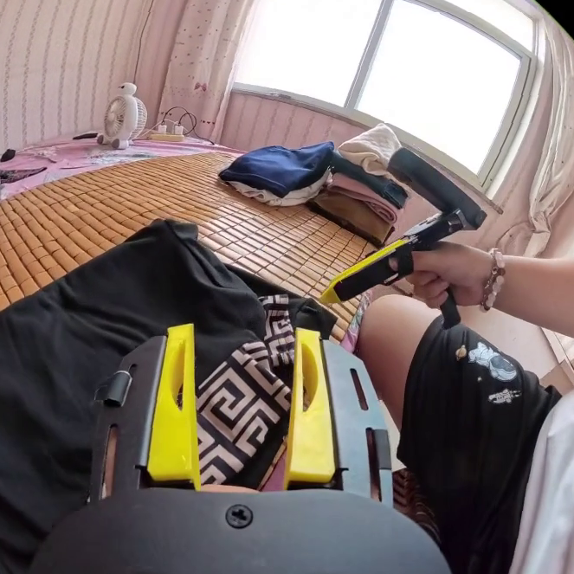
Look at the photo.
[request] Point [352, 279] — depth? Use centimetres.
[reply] Estimated at 26 centimetres.
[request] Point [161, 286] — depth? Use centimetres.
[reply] Estimated at 24 centimetres.
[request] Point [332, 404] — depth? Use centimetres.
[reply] Estimated at 8 centimetres.
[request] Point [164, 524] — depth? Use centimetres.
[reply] Estimated at 3 centimetres.
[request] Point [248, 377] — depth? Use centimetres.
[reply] Estimated at 19 centimetres.
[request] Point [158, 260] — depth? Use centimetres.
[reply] Estimated at 25 centimetres.
